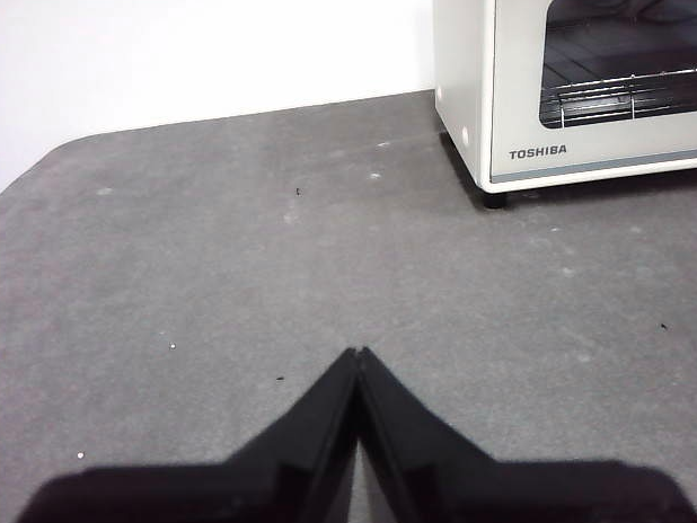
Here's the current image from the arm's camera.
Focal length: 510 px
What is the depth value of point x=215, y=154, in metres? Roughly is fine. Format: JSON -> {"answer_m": 0.59}
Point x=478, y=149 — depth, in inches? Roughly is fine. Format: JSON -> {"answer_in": 15}
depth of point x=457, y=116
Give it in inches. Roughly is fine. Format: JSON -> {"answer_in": 17}
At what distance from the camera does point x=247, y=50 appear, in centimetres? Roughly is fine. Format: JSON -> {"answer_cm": 67}
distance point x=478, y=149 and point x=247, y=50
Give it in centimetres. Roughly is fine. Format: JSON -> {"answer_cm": 41}
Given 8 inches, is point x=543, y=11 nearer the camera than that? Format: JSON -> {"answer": false}
